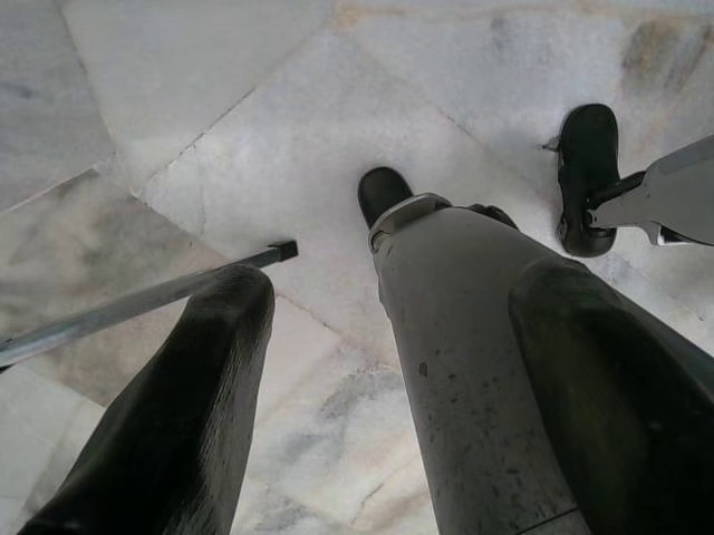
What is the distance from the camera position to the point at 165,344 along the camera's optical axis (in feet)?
0.22

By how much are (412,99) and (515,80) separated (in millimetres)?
127

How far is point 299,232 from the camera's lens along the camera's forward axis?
577 mm

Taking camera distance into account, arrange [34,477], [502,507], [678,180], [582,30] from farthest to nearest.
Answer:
[34,477] → [582,30] → [678,180] → [502,507]

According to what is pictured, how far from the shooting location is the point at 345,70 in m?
0.53

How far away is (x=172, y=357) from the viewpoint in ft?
0.21

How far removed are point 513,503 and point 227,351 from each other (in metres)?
0.06

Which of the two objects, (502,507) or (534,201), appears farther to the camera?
(534,201)

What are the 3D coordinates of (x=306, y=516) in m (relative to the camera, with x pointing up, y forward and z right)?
(-0.395, 0.700, -0.081)

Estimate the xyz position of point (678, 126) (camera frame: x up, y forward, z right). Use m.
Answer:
(0.178, 0.552, 0.404)

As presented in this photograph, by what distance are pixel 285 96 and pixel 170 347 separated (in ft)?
1.69

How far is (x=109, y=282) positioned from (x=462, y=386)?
0.60 metres

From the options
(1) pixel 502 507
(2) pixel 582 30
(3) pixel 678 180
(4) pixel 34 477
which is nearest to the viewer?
(1) pixel 502 507

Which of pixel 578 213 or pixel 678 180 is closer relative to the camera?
pixel 678 180

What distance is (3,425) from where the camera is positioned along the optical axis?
2.097ft

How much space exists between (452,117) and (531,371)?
507 millimetres

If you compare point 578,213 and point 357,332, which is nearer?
point 578,213

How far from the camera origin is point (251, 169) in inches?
21.80

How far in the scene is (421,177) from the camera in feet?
1.85

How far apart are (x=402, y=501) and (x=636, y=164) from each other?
59.1cm

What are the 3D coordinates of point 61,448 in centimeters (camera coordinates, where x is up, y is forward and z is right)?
(-26.8, 65.3, -43.9)

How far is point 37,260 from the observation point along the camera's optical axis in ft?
1.89

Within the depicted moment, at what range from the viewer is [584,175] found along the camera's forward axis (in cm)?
53.9
